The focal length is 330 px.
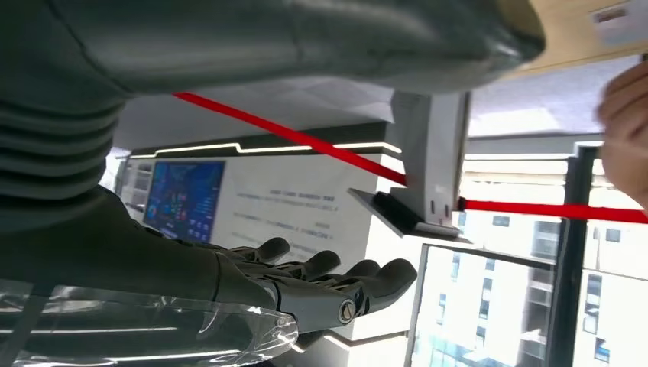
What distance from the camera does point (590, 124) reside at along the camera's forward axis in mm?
2624

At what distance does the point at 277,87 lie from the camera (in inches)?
116.06

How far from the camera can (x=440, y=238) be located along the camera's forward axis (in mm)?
1201

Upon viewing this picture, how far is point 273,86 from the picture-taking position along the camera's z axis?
2906 millimetres
